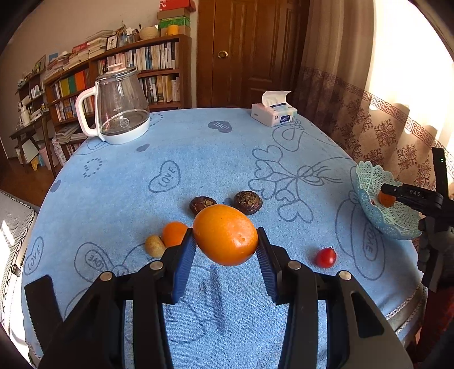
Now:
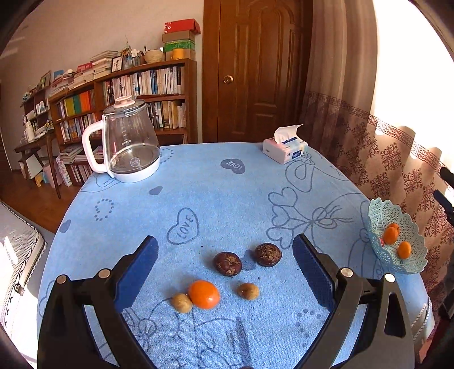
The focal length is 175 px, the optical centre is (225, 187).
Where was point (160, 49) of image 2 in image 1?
[155, 26]
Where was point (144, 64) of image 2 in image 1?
[138, 41]
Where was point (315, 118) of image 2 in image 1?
[310, 93]
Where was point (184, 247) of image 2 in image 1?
[164, 194]
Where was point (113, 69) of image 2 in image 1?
[108, 48]
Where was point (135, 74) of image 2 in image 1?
[129, 51]
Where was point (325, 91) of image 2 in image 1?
[319, 67]
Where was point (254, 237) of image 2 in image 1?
[235, 186]
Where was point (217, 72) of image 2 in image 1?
[212, 47]
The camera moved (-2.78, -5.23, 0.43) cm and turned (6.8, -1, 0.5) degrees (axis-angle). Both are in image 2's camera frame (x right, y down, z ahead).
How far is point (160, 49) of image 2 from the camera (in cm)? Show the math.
Match in image 1: (155, 26)
Lens distortion: too large to triangulate
Estimated depth ~ 90.9 cm
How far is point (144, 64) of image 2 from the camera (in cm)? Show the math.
Match in image 1: (138, 41)
Lens distortion: too large to triangulate
Estimated depth ~ 88.7 cm
